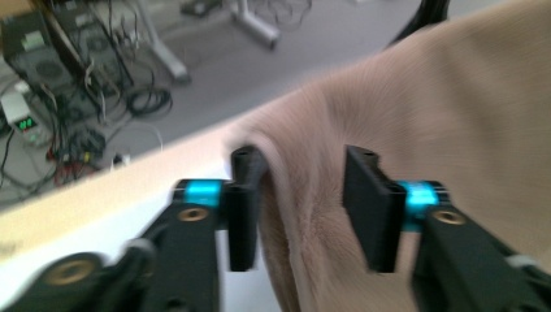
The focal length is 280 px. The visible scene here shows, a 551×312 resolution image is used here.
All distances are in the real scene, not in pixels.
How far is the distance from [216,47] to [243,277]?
1.660m

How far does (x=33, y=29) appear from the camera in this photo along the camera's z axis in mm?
1093

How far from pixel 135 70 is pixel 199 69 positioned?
352mm

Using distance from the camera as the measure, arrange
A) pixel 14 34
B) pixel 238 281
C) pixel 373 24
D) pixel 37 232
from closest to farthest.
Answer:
pixel 238 281 → pixel 37 232 → pixel 14 34 → pixel 373 24

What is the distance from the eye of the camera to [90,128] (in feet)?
4.197

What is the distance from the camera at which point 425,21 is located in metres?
1.188

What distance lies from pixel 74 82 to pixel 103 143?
0.301 metres

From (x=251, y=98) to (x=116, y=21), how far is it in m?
1.173

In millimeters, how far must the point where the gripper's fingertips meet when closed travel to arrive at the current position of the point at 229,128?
265

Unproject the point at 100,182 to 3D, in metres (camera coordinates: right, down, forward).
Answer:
(-0.198, 0.030, 0.318)

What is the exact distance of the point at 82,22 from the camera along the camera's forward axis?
119.6 centimetres

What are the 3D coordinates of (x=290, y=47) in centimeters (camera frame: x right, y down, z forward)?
(8.7, -64.1, 166.1)

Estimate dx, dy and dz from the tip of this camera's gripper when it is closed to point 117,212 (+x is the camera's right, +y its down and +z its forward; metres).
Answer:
(-0.168, 0.049, 0.168)

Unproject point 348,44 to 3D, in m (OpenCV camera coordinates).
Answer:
(0.431, -0.657, 1.659)

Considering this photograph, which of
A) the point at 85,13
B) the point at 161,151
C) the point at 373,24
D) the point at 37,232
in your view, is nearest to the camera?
the point at 37,232

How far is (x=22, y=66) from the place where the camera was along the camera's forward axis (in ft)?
3.550

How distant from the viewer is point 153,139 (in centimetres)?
123.6

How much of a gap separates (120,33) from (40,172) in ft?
3.387

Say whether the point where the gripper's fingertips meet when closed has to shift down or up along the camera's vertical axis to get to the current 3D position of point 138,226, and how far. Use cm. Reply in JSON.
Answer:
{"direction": "down", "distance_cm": 6.1}

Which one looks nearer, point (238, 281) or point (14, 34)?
point (238, 281)

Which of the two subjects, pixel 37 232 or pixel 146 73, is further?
pixel 146 73

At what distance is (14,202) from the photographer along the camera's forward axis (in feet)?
3.538

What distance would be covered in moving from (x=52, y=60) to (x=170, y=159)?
1184mm

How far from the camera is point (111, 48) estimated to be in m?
1.311

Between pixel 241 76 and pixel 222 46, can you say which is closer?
pixel 241 76

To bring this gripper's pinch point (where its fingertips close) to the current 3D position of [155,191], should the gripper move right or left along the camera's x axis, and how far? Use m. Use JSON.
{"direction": "left", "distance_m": 0.137}

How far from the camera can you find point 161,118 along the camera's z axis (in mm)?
1312
